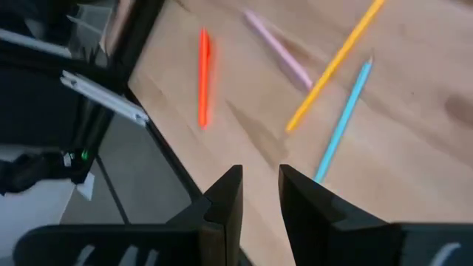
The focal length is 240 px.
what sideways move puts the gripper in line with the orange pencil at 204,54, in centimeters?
Left by 6.3 cm.
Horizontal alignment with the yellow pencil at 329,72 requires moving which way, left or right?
Right.
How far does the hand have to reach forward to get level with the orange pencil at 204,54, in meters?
0.260 m.
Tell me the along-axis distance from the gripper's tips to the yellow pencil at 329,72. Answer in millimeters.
152 mm.
